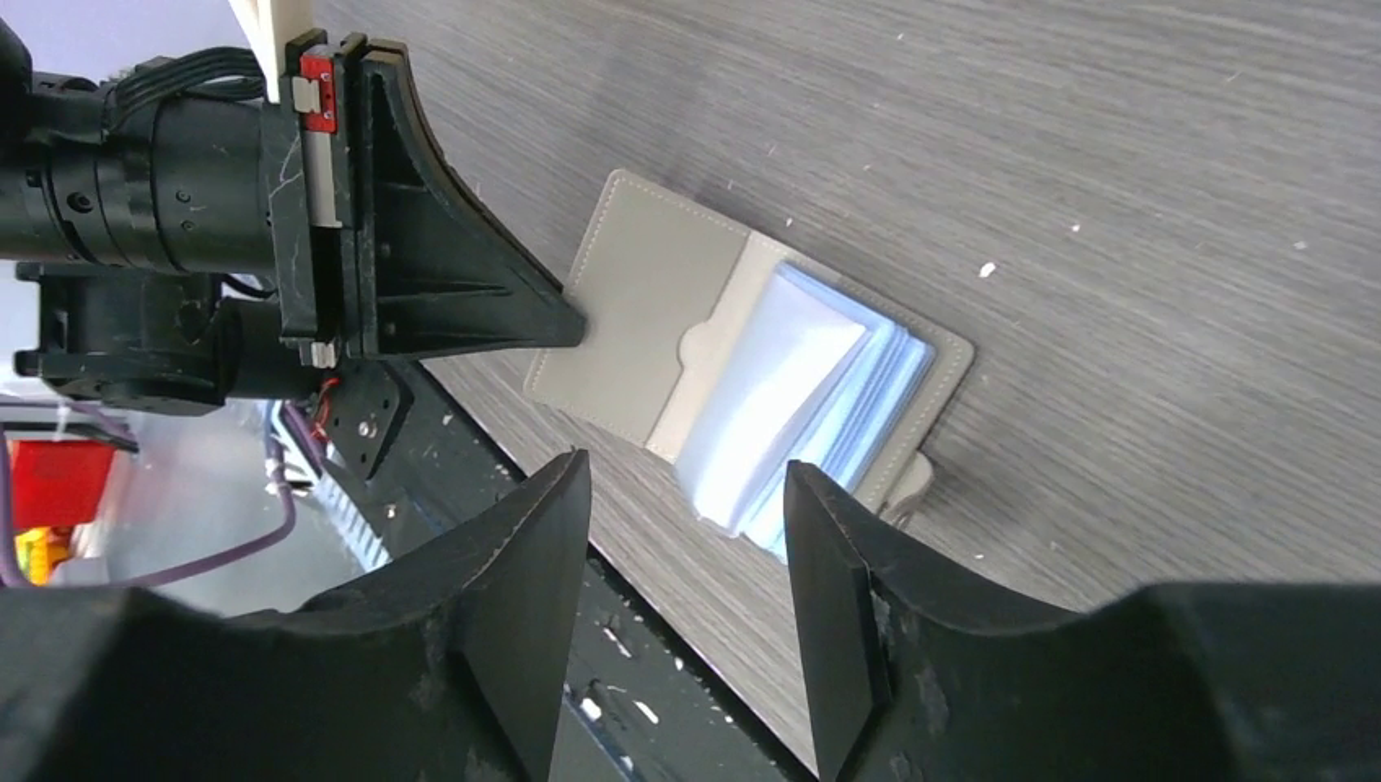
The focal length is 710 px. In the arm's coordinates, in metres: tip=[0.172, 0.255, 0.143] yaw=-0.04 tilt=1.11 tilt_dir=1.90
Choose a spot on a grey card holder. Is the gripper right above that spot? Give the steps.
Grey card holder: pixel (673, 264)
Spot straight below the gripper: (889, 474)
Gap right in the picture ≈ -0.077 m
Gap up in the picture ≈ 0.082 m
Picture right, in the arm's axes = (cos(yaw), sin(yaw)) = (cos(-0.04), sin(-0.04)) = (0.999, -0.040)
Picture up, in the arm's axes = (-sin(yaw), cos(yaw)) = (0.040, 0.999)
Move = gap right · picture right + gap up · picture up = -0.077 · (0.999, -0.040) + 0.082 · (0.040, 0.999) = (-0.074, 0.085) m
New position = tip + move = (0.172, 0.255) + (-0.074, 0.085) = (0.098, 0.340) m
Length of the move = √((-0.074)² + 0.085²) = 0.113 m
Lined up (within 0.02 m)? 0.113 ≥ 0.02, so no
